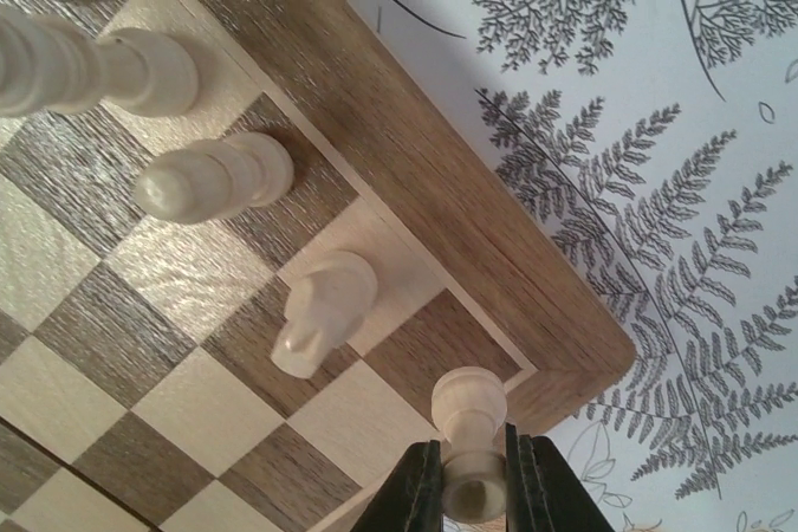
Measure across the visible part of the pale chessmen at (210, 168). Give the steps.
Physical span ≈ 1.4 cm
Endpoints: (205, 141), (220, 217)
Span in pixels = √((220 - 205)² + (217 - 141)²) = 77 px
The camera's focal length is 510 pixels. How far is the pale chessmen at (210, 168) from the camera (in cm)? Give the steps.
Distance = focal length × physical span / span in pixels = 510 × 1.4 / 77 = 9.3 cm
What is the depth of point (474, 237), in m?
0.12
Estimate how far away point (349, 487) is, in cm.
14.8
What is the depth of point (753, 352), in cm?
16.3
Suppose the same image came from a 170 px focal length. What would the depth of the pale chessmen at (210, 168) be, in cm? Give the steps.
Distance = focal length × physical span / span in pixels = 170 × 1.4 / 77 = 3.1 cm
